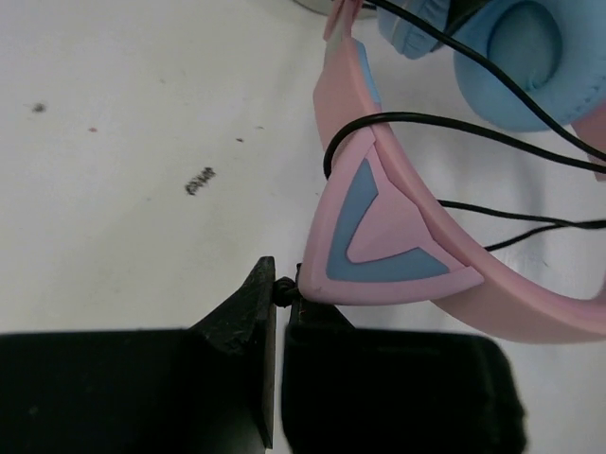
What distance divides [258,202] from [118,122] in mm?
147

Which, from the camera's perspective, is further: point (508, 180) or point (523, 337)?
point (508, 180)

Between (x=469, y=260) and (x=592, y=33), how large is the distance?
0.136 metres

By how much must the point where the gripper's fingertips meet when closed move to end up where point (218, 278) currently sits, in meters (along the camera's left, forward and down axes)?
(0.056, 0.124, 0.019)

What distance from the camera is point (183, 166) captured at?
307 mm

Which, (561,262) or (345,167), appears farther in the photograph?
(561,262)

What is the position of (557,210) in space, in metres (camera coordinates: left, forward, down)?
(-0.203, 0.294, -0.016)

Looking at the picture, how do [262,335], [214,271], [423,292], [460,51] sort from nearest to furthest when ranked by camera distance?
[262,335] → [423,292] → [460,51] → [214,271]

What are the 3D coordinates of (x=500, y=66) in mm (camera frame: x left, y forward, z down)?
(-111, 206, -92)

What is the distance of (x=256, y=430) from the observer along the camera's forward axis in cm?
7.3

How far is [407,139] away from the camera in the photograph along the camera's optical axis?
316 millimetres

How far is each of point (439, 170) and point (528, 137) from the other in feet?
0.291

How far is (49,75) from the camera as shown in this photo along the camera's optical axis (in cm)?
34.1

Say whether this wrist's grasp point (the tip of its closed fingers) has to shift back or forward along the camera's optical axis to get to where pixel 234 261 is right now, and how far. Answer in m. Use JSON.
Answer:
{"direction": "forward", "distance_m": 0.128}

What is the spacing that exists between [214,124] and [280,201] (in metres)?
0.095

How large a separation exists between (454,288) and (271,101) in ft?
0.876

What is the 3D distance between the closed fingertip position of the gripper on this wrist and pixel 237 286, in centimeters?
13.1

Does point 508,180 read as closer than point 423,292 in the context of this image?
No

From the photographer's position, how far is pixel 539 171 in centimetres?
30.6

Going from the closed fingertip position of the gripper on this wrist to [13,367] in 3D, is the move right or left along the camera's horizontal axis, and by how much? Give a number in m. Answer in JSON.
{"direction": "left", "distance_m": 0.019}

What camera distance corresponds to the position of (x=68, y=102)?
330mm

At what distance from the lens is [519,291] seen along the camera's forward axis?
112 millimetres

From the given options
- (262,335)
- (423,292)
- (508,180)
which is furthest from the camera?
(508,180)

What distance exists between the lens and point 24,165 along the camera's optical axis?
307mm

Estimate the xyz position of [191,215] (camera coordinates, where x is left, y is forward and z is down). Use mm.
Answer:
(87, 291, -12)

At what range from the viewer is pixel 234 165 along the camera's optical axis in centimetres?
30.7

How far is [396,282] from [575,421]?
228mm
